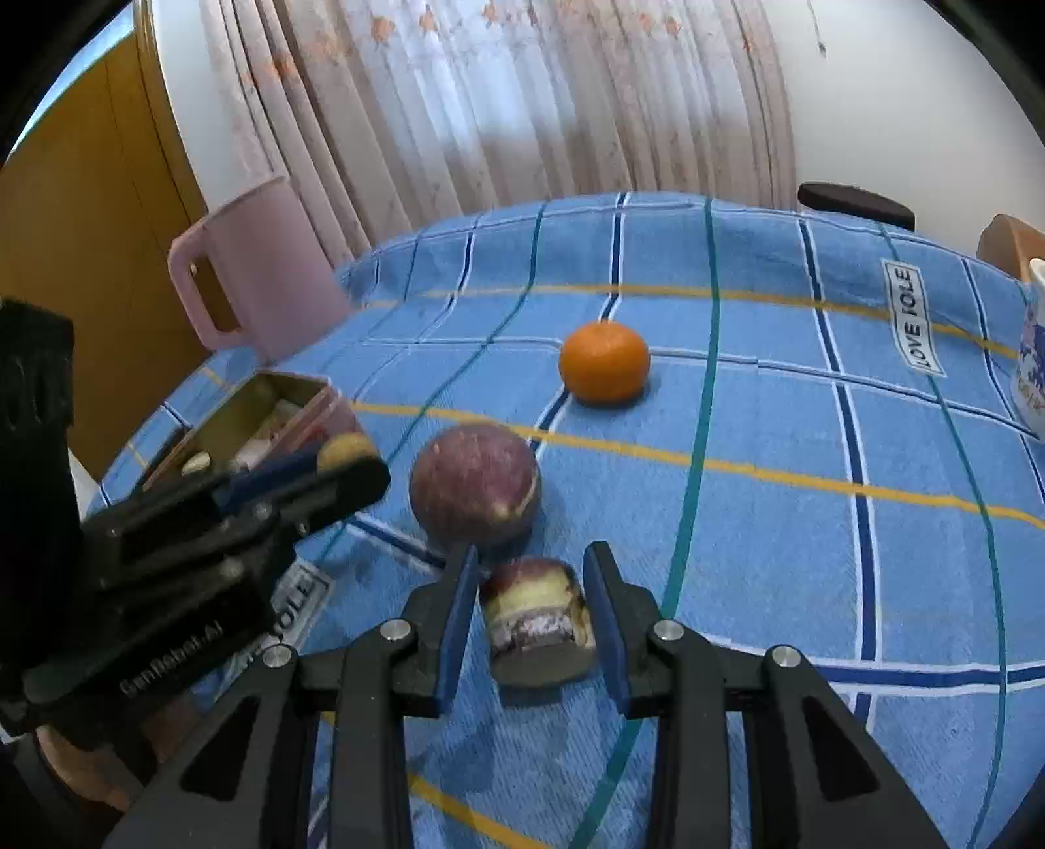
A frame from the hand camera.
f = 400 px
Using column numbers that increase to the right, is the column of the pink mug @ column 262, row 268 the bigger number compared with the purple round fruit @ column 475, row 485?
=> no
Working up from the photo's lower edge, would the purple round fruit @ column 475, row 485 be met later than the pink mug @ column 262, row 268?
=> no
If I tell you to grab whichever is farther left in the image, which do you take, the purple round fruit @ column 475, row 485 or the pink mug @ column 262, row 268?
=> the pink mug
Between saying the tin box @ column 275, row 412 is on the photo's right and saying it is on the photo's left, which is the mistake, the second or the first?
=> the first
